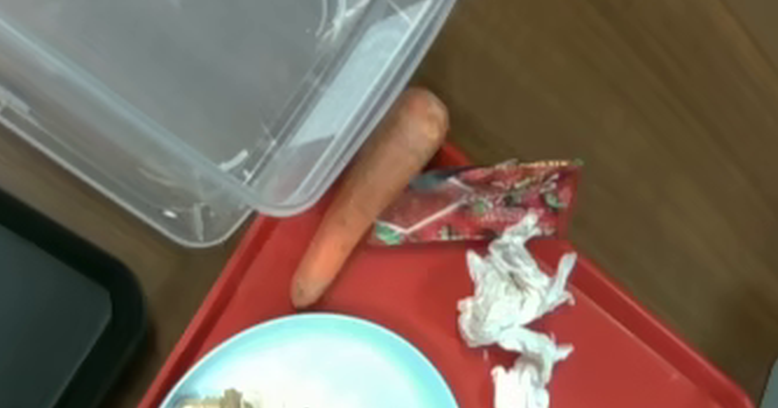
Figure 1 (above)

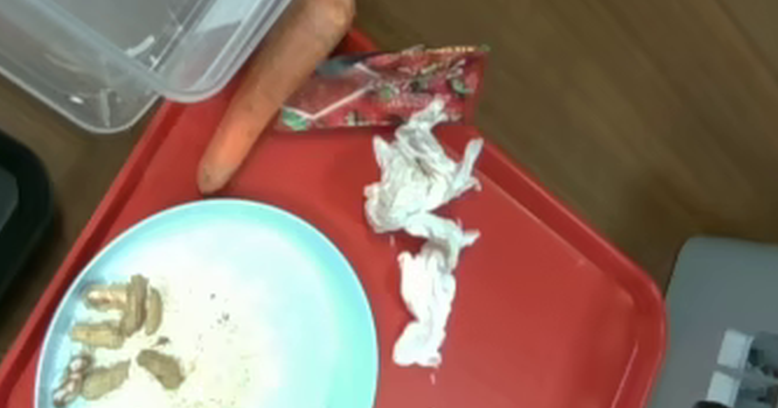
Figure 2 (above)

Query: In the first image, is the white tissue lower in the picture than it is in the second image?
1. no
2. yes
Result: 2
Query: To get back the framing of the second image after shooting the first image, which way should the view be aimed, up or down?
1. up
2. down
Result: 2
